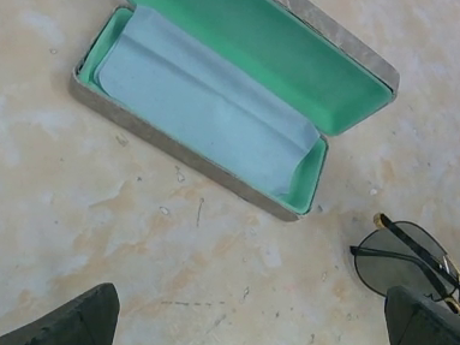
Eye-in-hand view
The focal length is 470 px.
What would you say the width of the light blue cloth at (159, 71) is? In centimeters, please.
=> Roughly 5.7 cm
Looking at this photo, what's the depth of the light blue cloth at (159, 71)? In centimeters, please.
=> Roughly 28.3 cm
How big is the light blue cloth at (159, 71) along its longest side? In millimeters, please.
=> Roughly 135 mm
